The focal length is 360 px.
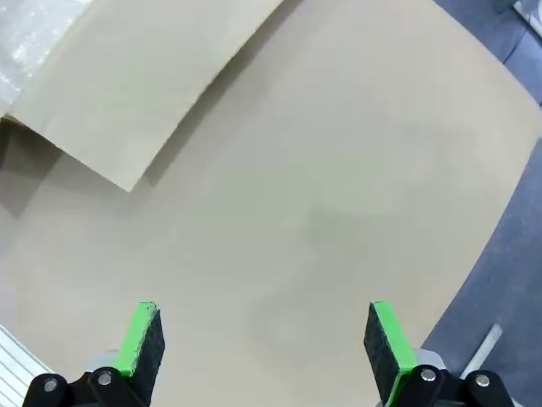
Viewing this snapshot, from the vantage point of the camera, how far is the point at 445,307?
354mm

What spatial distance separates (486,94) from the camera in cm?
36.2

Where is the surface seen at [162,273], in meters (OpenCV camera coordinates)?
(-0.104, 0.066, 0.334)

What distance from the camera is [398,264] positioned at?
35.1cm

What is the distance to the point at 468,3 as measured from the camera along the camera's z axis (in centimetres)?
128.2

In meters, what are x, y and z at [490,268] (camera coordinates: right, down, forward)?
(0.883, 0.257, 1.268)

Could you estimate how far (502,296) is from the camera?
1.271 meters

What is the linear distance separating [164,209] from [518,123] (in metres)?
0.416

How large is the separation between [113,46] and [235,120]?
0.134 m

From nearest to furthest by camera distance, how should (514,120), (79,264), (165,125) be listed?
(165,125), (79,264), (514,120)

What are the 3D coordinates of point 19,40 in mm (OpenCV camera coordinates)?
(-287, -186, 313)

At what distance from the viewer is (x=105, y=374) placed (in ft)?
0.286

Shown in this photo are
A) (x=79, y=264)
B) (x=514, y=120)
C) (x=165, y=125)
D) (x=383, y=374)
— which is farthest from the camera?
(x=514, y=120)

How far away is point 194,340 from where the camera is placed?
335 mm

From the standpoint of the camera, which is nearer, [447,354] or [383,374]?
[383,374]

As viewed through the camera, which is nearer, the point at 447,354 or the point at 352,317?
the point at 352,317

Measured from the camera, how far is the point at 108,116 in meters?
0.274

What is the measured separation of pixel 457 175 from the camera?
0.358 m

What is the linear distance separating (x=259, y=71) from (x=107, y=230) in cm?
21.4

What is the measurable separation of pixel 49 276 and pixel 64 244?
1.58 inches

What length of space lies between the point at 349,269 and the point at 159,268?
184 millimetres

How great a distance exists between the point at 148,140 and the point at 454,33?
1.177 ft

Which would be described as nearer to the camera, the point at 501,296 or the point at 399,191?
the point at 399,191
